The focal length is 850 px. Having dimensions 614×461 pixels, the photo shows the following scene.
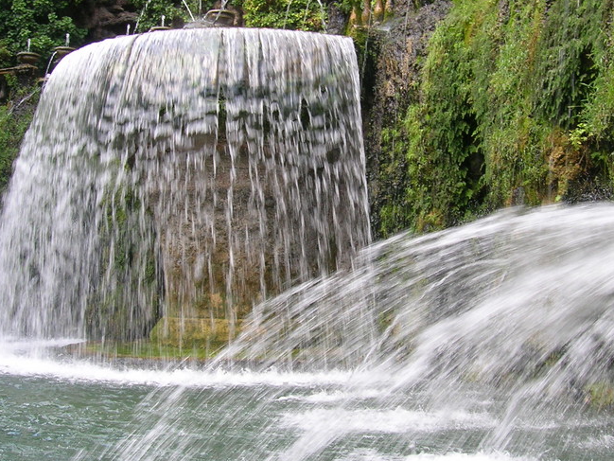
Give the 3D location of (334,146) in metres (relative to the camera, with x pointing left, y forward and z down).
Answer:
(-0.35, 10.81, -1.07)

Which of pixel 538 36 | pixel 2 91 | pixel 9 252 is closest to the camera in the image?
pixel 538 36

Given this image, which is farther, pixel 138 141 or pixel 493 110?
pixel 138 141

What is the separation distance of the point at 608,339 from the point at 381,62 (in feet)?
20.2

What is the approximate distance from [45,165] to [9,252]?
8.12ft

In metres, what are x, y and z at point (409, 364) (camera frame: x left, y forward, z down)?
(-1.11, 9.27, 1.45)

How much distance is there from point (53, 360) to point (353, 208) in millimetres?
4127

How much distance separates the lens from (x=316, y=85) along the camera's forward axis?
34.8 ft

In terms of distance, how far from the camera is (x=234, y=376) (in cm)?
900

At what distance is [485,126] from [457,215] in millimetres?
1230

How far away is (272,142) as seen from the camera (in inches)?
411

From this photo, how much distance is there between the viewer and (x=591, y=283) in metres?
4.76

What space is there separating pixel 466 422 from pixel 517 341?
110 centimetres

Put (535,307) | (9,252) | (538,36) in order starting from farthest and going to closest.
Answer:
1. (9,252)
2. (538,36)
3. (535,307)

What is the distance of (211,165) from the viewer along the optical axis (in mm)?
10515

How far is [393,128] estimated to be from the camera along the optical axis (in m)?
10.8

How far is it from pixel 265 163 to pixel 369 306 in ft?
7.23

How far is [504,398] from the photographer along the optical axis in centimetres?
746

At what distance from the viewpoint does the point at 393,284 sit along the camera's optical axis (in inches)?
411

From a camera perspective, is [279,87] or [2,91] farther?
[2,91]

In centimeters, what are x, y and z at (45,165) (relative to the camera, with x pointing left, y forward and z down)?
(385, 1263, -96)

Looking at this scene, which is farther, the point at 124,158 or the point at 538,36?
the point at 124,158

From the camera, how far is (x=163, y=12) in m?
21.2
